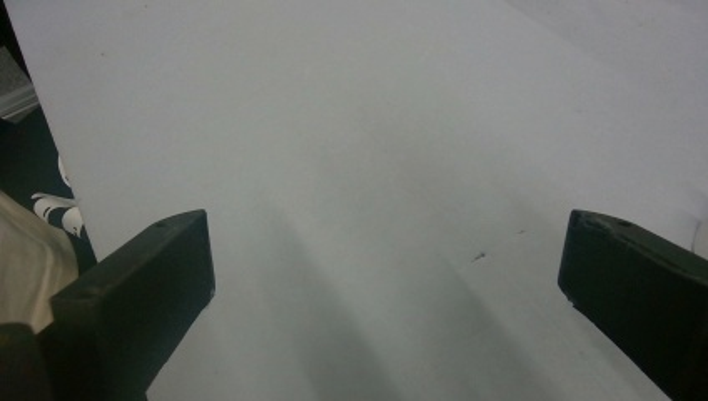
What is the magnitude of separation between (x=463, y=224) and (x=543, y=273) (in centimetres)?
3.1

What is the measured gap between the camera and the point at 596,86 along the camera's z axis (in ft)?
0.52

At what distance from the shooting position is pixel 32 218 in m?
0.24

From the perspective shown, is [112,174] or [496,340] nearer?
[496,340]

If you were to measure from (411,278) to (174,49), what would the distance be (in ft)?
0.57

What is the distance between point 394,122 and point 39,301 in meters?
0.23

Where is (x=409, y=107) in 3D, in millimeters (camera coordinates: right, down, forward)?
(25, -41, 163)

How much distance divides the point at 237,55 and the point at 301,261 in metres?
0.12

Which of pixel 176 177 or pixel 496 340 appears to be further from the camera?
pixel 176 177

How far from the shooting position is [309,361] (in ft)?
0.39

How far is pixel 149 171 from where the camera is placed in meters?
0.16

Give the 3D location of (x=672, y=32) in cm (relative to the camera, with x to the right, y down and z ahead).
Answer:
(14.9, -7.8, 16.9)

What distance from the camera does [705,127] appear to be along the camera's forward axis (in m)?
0.14

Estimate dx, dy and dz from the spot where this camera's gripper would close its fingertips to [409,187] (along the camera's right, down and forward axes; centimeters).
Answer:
(1.4, -1.1, 3.3)

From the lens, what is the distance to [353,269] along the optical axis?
0.432 feet

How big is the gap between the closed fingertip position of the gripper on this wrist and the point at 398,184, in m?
0.04

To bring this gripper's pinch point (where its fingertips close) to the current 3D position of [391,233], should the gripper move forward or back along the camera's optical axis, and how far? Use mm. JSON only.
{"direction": "forward", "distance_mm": 24}

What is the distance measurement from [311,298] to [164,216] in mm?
72

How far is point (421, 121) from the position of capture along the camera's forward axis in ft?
0.52

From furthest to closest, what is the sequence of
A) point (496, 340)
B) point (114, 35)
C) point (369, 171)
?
point (114, 35) → point (369, 171) → point (496, 340)

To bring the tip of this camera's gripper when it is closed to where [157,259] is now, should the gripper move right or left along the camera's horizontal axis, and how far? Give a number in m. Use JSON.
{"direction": "left", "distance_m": 0.046}

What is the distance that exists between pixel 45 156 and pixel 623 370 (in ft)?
1.15

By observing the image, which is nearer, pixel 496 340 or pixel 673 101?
pixel 496 340

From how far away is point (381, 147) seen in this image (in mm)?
155

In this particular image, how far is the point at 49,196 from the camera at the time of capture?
23.2cm

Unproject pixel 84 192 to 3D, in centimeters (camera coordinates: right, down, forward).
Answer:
(-11.8, -0.3, 15.8)

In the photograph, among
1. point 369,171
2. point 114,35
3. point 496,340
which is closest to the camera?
point 496,340
